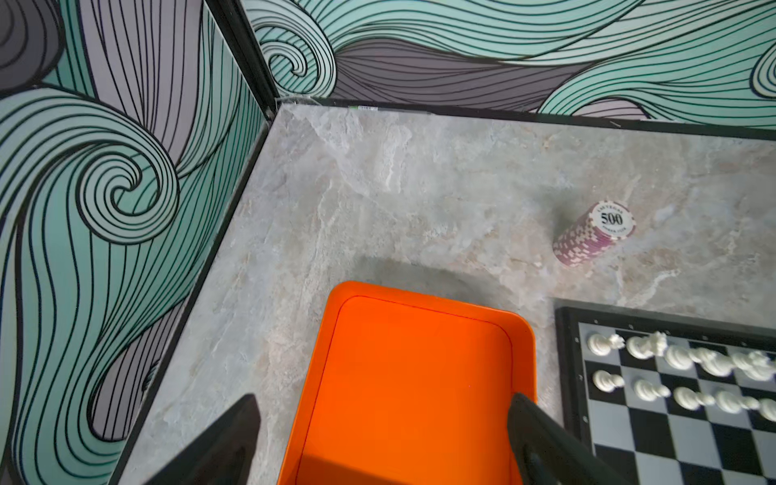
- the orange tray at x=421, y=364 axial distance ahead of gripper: 13.6 centimetres
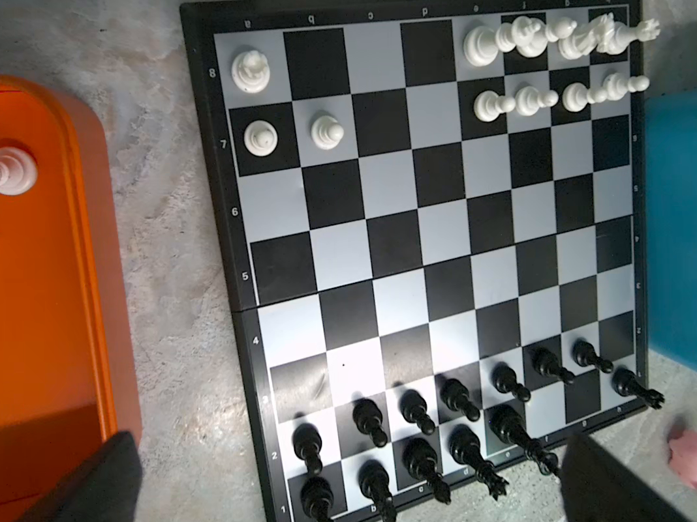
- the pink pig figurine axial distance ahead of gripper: 15.9 centimetres
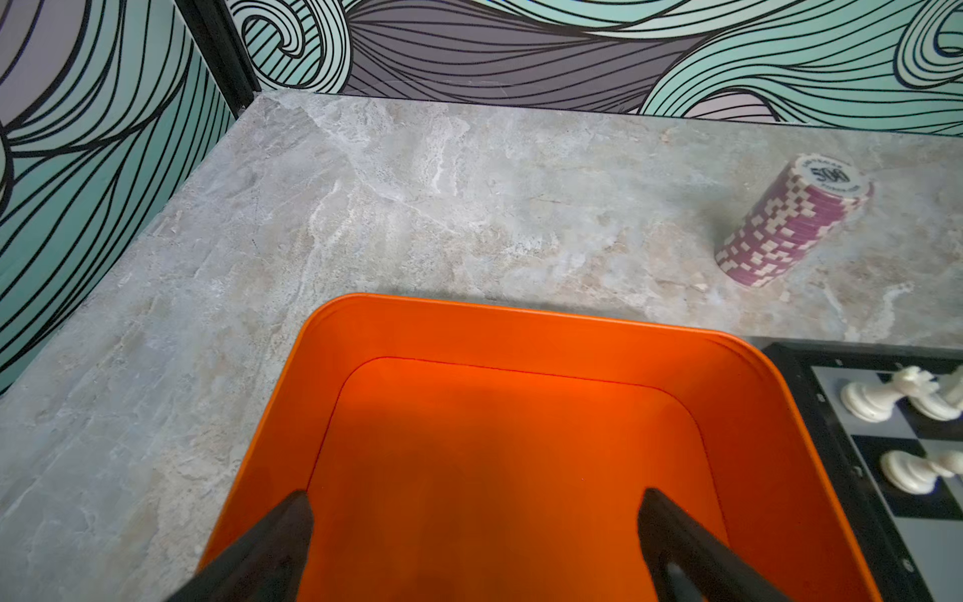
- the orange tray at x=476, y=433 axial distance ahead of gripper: 6.1 centimetres
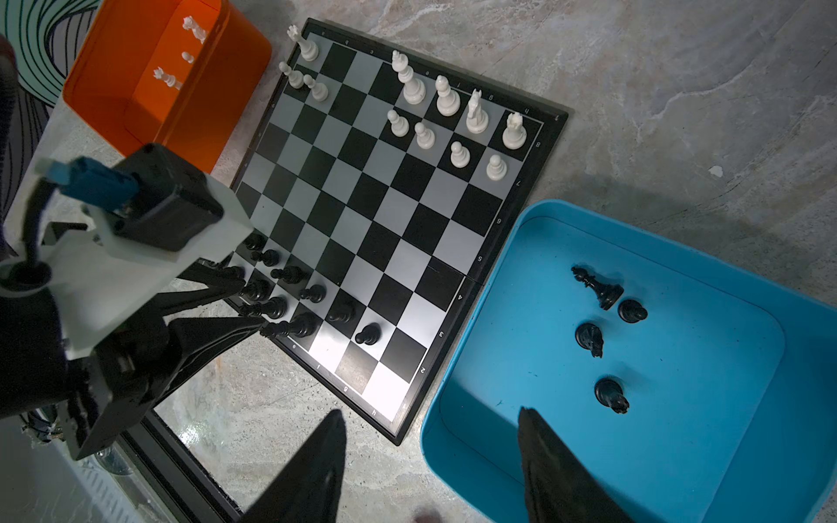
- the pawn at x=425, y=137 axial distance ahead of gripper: 20.0 centimetres
